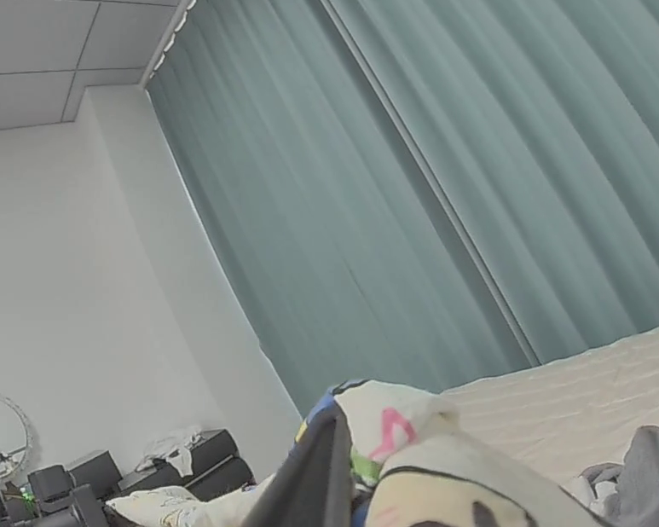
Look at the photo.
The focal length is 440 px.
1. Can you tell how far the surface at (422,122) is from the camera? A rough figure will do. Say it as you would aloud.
One hundred sixty-three centimetres.
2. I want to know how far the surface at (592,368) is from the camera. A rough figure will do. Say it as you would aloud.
One hundred twelve centimetres.
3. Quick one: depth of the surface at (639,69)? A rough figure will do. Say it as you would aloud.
One hundred seven centimetres.
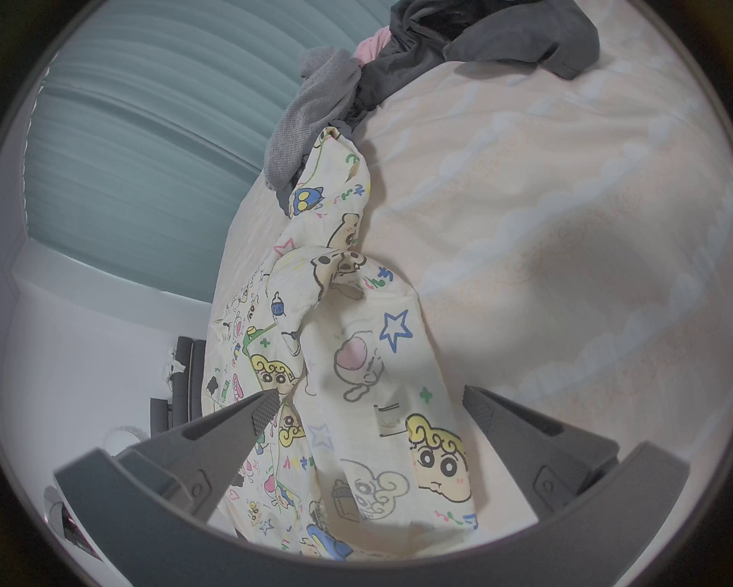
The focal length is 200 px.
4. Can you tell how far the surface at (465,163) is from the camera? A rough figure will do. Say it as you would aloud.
Eleven centimetres.
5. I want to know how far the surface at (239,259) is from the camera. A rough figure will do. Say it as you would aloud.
Fifty-two centimetres.
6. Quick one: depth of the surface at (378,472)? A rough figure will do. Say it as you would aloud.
Nine centimetres.
